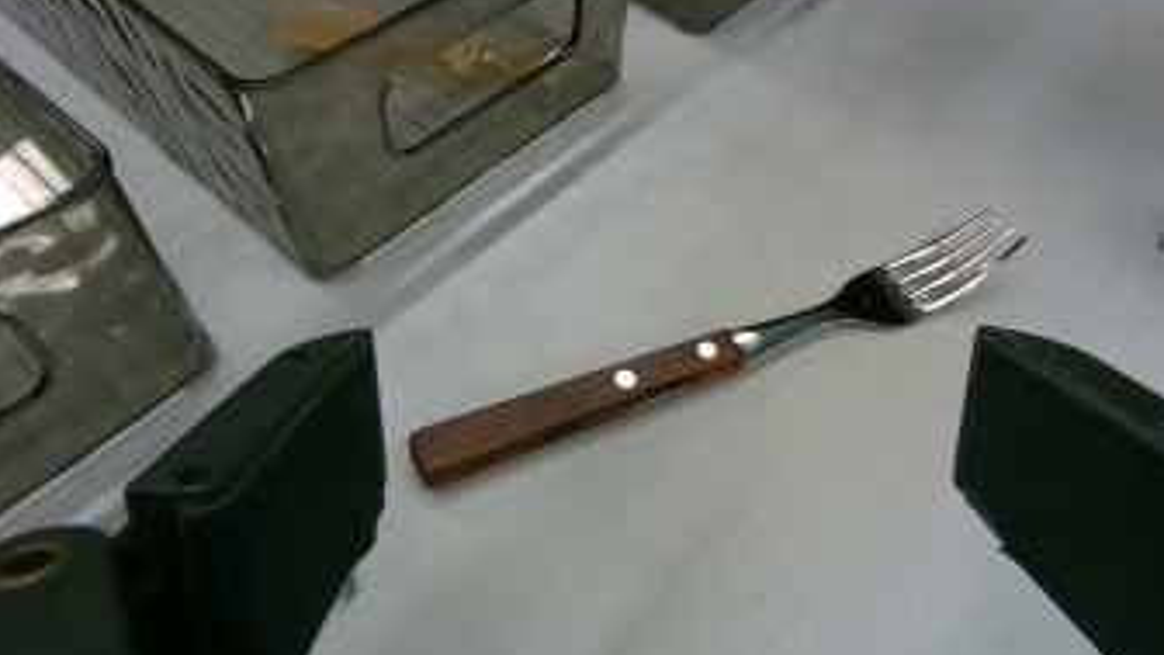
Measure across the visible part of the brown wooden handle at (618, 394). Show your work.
True size ≈ 9.8 cm
Edge pixels: (414, 463), (742, 353)
Size in pixels = √((742 - 414)² + (463 - 353)²) = 346 px
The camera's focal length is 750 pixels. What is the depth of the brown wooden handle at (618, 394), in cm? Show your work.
Distance from the camera = focal length × true size / size in pixels = 750 × 9.8 / 346 = 21.2 cm
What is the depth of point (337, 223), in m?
0.23
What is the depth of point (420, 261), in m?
0.25
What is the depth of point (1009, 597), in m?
0.20
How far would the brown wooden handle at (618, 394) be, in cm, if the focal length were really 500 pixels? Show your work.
Distance from the camera = focal length × true size / size in pixels = 500 × 9.8 / 346 = 14.2 cm
